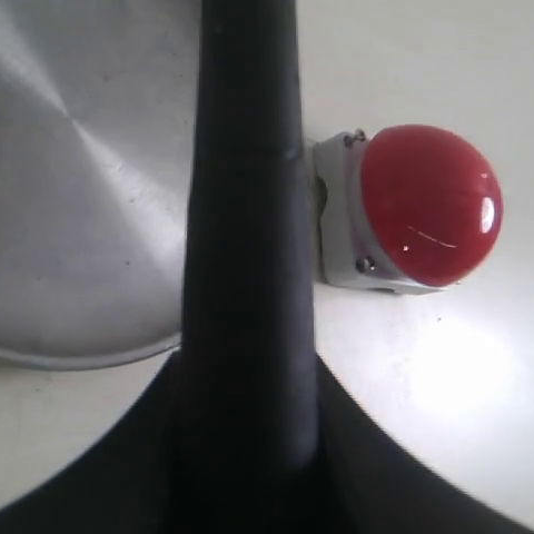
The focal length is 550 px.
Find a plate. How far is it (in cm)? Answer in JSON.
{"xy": [22, 200], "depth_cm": 20.6}
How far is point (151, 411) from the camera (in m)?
0.085
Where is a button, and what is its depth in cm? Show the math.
Location: (428, 203)
Endpoints: (318, 217), (503, 202)
Span in the image = √((503 - 318)² + (217 - 202)²) = 186 px
True span ≈ 9.5 cm
Distance = focal length × true span / span in the image = 550 × 9.5 / 186 = 28.1 cm
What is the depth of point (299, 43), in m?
0.329
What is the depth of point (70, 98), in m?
0.226
